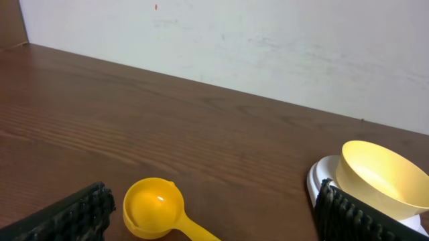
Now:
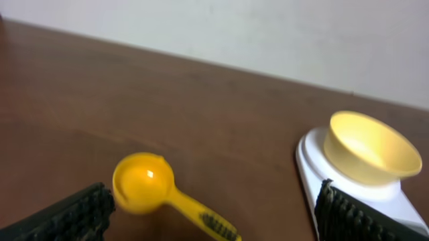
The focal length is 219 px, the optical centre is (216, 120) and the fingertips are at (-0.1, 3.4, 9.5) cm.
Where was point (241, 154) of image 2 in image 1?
[251, 180]
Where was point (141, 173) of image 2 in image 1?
[151, 198]
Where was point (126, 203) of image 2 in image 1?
[135, 228]
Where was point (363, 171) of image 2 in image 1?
[379, 202]
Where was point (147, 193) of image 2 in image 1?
[157, 219]
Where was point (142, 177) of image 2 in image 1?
[152, 202]
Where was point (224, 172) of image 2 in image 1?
[233, 199]
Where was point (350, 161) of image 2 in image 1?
[364, 191]
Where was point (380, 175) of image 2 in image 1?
[397, 207]
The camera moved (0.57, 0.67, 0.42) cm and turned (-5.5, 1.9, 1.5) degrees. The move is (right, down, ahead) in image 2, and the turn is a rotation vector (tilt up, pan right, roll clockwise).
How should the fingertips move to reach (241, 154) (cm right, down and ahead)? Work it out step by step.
Match in image 1: (251, 180)
Lens distortion: small
Corrected for the turn = (251, 180) rotated by (5.5, -1.9, -1.5) degrees = (244, 157)
Shift in x = 244 - 241 = 3 px, too small to triangulate
Estimated depth ≈ 34.1 cm
Right of the camera = (x - centre x) × depth / focal length = (241 - 216) × 34.1 / 219 = 3.9 cm
Down from the camera = (y - centre y) × depth / focal length = (154 - 120) × 34.1 / 219 = 5.3 cm
Offset = (right, down, depth) - fingertips = (3.9, 5.3, 34.1) - (-0.1, 3.4, 9.5) = (4.0, 1.9, 24.6) cm
If I closed now, would that point be between the fingertips? no
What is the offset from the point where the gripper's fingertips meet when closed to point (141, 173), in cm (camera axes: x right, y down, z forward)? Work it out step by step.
Match in image 1: (151, 198)
Lens distortion: small
Corrected for the turn = (151, 198) rotated by (5.5, -1.9, -1.5) degrees = (147, 177)
Shift in x = 147 - 141 = 6 px, too small to triangulate
Estimated depth ≈ 26.3 cm
Right of the camera = (x - centre x) × depth / focal length = (141 - 216) × 26.3 / 219 = -9.0 cm
Down from the camera = (y - centre y) × depth / focal length = (173 - 120) × 26.3 / 219 = 6.4 cm
Offset = (right, down, depth) - fingertips = (-9.0, 6.4, 26.3) - (-0.1, 3.4, 9.5) = (-8.9, 3.0, 16.8) cm
If I closed now, would that point be between the fingertips? no
